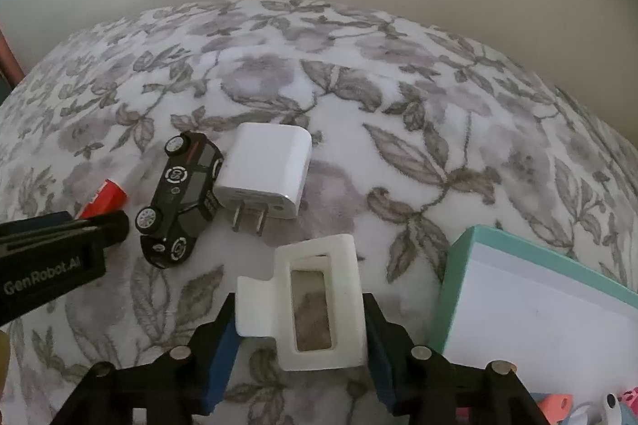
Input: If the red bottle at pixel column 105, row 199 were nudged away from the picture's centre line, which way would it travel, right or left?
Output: left
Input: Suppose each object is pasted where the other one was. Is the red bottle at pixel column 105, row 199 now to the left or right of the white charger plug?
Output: right
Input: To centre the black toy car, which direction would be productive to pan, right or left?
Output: left
